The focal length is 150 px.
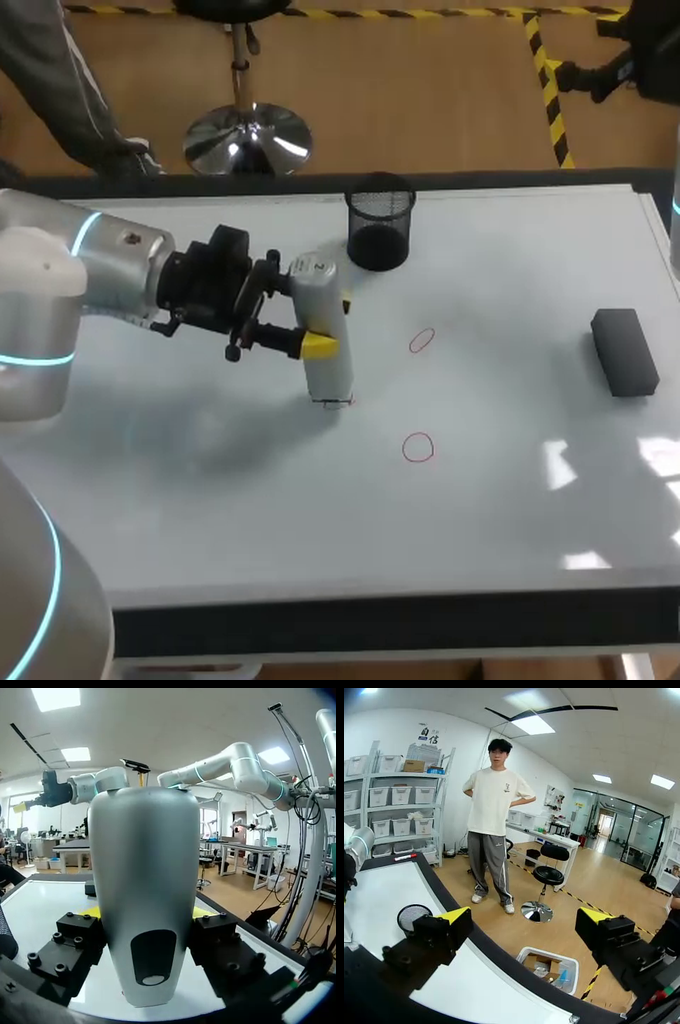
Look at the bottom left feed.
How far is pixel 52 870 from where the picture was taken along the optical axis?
2.705 meters

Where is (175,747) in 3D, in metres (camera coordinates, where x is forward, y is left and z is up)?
(2.351, -0.219, 2.116)

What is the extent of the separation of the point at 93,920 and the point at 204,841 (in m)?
4.322

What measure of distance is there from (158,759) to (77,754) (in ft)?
5.972

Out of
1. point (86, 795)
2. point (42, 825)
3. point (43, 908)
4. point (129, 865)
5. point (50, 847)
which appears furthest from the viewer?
point (42, 825)

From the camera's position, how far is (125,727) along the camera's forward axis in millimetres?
1589

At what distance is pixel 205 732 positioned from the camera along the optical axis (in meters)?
1.727

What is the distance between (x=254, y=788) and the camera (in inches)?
16.49

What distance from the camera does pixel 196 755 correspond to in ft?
8.593

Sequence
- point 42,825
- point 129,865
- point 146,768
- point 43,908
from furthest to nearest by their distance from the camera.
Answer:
point 42,825, point 146,768, point 43,908, point 129,865

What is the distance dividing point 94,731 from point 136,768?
4.586 ft

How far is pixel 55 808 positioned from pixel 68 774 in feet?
5.411

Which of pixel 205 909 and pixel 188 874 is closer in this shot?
pixel 188 874

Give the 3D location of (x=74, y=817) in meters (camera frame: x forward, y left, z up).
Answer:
(4.136, 3.136, 1.292)

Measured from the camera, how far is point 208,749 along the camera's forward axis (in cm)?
230.7

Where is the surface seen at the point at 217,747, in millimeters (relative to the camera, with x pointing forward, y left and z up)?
(2170, -1030, 2037)

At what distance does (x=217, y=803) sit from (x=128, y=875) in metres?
6.314

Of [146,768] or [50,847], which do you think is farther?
[50,847]

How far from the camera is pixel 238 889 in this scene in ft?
8.223

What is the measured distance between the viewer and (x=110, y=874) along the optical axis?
64 mm

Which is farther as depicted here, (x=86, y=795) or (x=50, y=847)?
(x=50, y=847)

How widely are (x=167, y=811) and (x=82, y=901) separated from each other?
0.384m

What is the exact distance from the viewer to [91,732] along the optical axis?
1.523 metres
